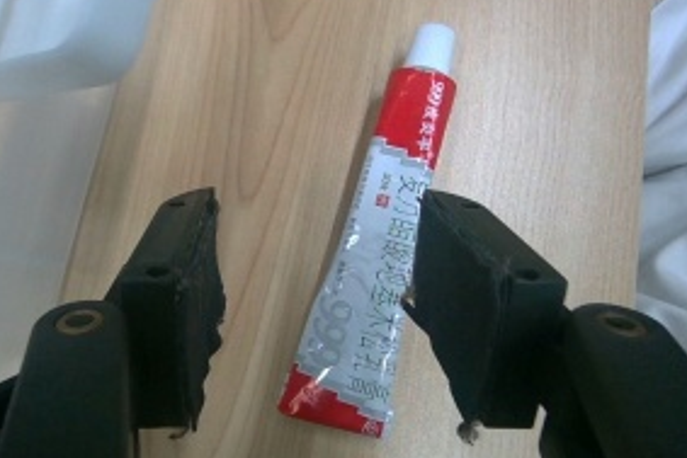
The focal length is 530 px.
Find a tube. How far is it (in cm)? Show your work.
Position in the image: (370, 272)
Edge pixels: (330, 424), (453, 54)
Size in pixels = sqrt((453 - 330)^2 + (424 - 54)^2) = 390 px
Physical size ≈ 12.0 cm
Distance = focal length * physical size / size in pixels = 530 * 12.0 / 390 = 16.3 cm
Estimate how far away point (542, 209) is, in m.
0.170
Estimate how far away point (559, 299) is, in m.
0.073
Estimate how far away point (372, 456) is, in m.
0.159
